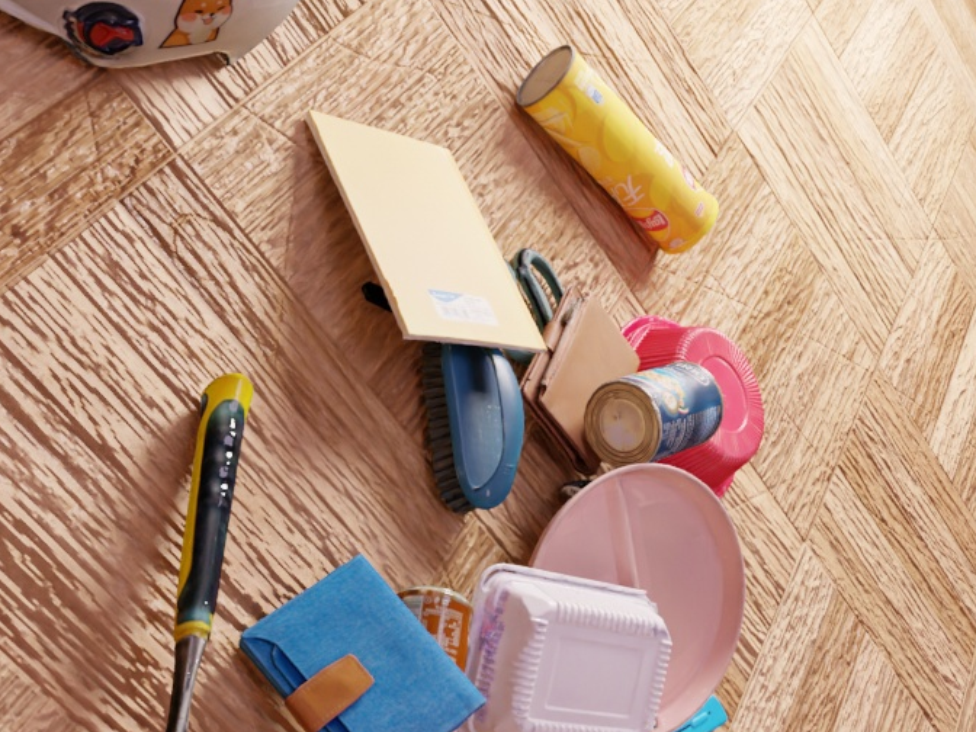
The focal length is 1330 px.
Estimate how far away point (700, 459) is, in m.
1.21
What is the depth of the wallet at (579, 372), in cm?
111.9
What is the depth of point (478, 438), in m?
0.98
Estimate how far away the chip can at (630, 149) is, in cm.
123.6
